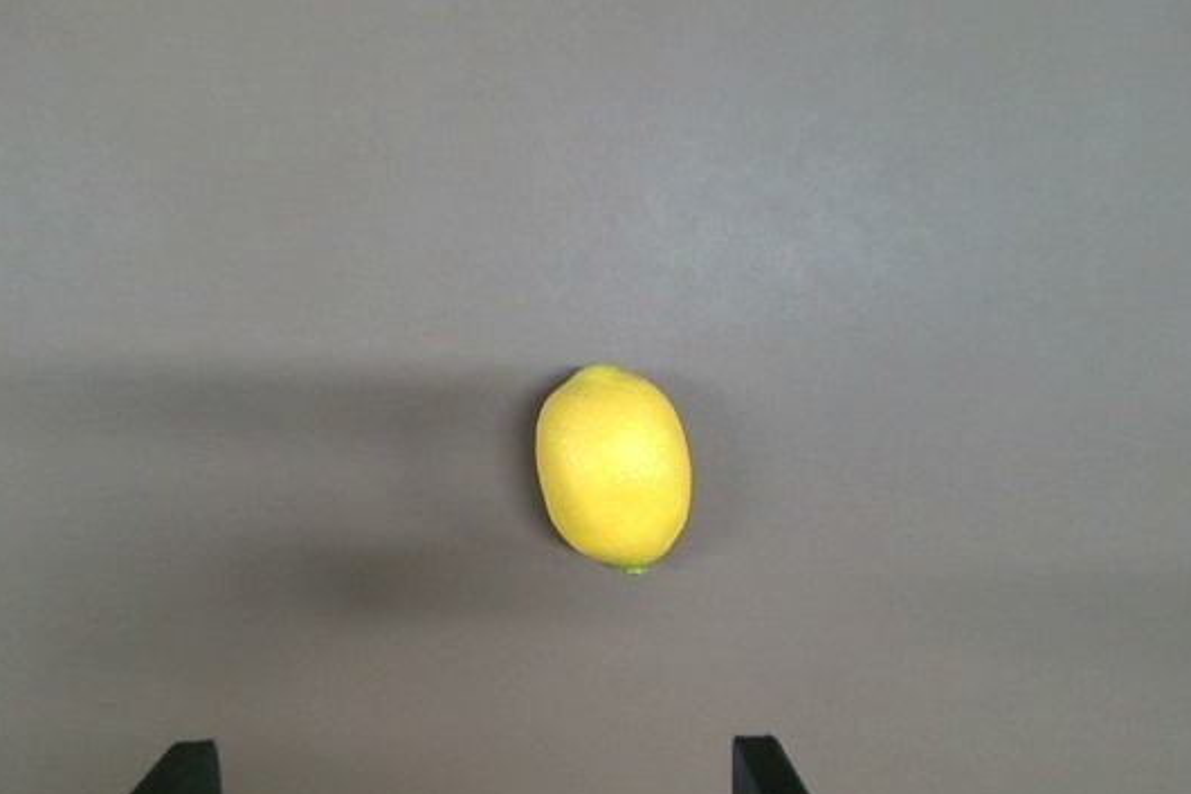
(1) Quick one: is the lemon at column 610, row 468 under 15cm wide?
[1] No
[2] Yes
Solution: 2
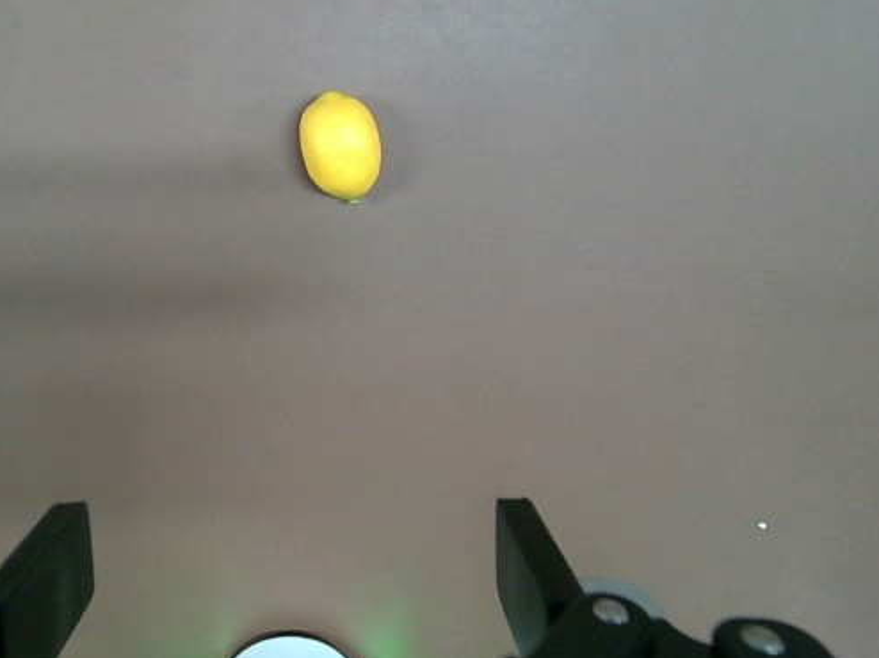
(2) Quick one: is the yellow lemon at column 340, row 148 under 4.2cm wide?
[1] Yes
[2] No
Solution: 2
